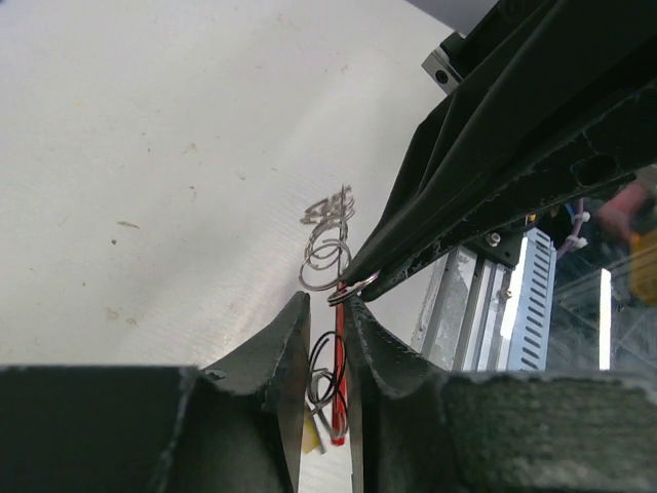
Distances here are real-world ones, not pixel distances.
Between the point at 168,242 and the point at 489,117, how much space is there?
24.8cm

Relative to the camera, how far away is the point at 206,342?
27.3cm

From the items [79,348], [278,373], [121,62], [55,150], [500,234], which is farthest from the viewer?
[500,234]

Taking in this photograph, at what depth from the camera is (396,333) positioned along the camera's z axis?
32.3 centimetres

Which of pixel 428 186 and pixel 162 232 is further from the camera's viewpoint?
pixel 162 232

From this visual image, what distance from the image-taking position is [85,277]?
0.266 meters

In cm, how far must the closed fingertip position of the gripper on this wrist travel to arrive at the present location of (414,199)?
4.7

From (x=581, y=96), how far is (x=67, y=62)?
39.0cm

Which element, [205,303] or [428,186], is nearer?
[428,186]

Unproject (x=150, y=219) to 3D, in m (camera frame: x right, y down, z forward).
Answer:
(-0.133, -0.023, 0.299)

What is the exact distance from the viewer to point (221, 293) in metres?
0.291

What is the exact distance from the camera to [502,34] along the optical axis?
14.2 cm

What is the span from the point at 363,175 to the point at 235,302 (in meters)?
0.177

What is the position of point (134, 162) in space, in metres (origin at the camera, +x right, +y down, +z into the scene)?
(-0.153, -0.069, 0.315)

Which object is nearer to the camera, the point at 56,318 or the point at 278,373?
the point at 278,373

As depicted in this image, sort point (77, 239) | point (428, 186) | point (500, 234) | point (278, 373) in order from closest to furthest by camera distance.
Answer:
point (278, 373), point (428, 186), point (77, 239), point (500, 234)

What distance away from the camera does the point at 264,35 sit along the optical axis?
0.431m

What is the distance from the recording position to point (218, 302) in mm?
287

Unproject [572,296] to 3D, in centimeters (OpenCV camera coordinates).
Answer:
(24.7, 4.6, 40.5)

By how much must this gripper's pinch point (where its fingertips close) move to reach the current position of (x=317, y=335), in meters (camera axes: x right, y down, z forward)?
(-0.008, 0.045, 0.152)

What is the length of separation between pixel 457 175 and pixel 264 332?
0.070 metres

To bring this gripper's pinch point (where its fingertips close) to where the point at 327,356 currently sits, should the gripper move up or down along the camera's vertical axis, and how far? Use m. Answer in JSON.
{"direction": "down", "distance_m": 0.060}

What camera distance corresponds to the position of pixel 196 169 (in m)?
0.330

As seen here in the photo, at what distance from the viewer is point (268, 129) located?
373mm

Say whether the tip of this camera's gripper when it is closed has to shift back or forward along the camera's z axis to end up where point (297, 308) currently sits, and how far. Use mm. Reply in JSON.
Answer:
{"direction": "back", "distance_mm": 27}

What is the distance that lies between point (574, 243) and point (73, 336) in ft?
1.553

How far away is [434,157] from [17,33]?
38.6 cm
